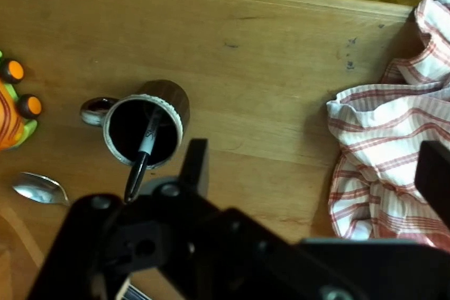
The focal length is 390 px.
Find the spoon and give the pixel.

x=40, y=188

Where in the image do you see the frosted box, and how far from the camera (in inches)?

Not visible

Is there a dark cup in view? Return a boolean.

True

